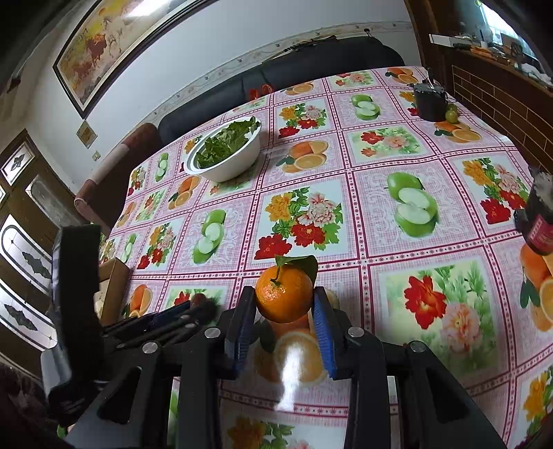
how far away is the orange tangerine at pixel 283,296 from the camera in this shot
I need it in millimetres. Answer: about 107 mm
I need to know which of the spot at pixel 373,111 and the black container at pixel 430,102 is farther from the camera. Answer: the spot at pixel 373,111
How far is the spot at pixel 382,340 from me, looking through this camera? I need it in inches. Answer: about 5 in
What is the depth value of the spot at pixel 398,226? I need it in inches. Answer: about 7 in
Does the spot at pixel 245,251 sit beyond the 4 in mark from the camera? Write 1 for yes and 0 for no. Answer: 1
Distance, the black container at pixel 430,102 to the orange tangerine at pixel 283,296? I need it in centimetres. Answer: about 35 cm
